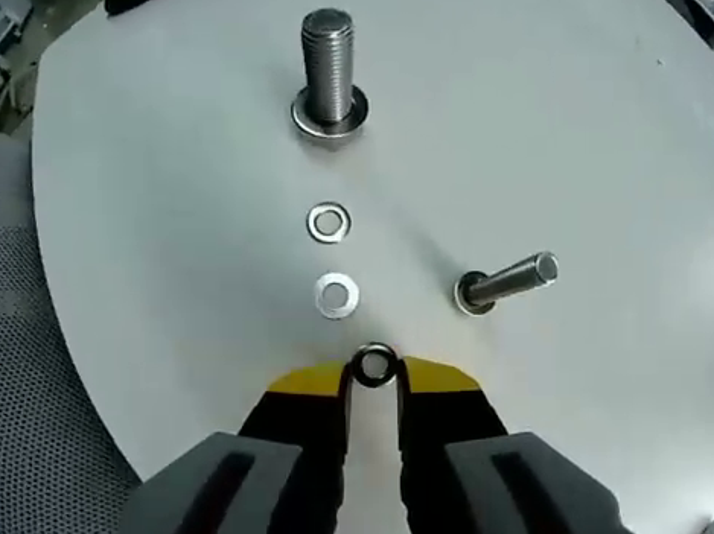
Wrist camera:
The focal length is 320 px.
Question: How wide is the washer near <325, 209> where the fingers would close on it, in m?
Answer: Side to side, the width of the washer near <325, 209> is about 0.019 meters.

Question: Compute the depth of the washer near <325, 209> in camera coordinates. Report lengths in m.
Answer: The camera is separated from the washer near <325, 209> by 0.142 meters.

